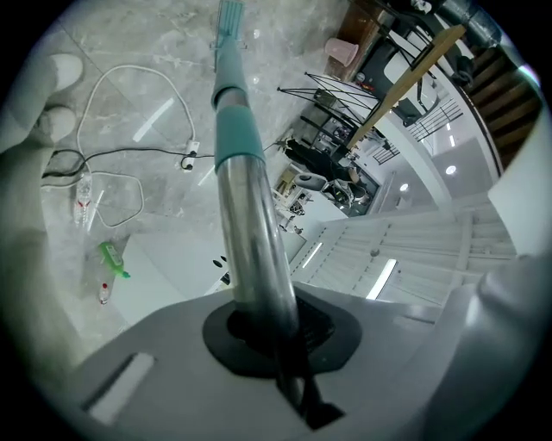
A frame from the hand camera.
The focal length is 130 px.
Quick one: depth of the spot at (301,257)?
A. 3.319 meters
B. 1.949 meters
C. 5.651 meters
C. 5.651 meters

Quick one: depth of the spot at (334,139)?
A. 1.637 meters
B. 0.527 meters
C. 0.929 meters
A. 1.637 meters

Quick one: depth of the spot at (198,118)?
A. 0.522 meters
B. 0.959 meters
A. 0.522 meters

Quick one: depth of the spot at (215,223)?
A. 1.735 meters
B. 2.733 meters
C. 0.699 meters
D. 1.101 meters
A. 1.735 meters

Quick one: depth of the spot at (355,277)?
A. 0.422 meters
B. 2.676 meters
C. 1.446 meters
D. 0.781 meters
B. 2.676 meters

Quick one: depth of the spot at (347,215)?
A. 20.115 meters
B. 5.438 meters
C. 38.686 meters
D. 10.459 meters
B. 5.438 meters

